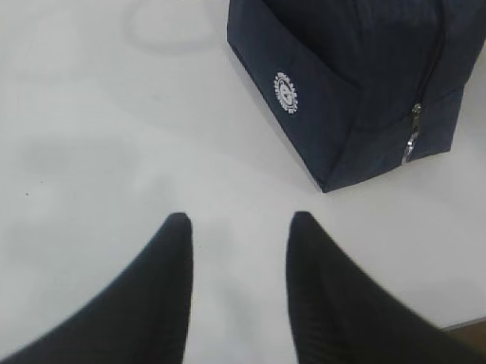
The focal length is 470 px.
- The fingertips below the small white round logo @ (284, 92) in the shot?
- yes
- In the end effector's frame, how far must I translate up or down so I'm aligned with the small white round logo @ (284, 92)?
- 3.9cm down
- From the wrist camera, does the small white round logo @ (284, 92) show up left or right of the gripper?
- right
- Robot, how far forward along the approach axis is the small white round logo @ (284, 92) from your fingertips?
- around 27.1cm
